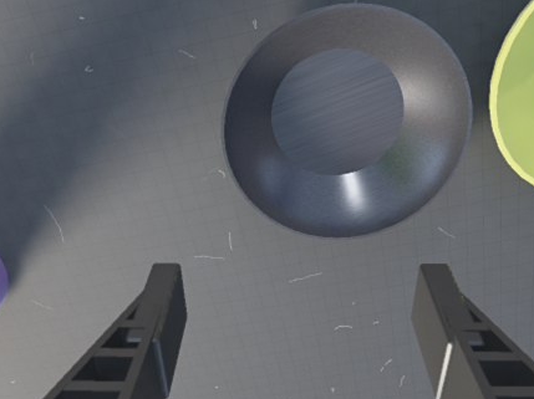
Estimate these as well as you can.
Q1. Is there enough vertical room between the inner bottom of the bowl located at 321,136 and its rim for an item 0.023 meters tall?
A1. yes

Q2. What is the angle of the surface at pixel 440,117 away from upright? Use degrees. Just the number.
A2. 40

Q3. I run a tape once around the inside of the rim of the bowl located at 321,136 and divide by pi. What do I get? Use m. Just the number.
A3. 0.138

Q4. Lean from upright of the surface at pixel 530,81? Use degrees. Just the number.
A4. 88

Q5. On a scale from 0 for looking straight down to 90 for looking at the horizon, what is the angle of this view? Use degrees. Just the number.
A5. 28

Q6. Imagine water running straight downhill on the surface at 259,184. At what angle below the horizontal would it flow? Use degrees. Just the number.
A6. 53

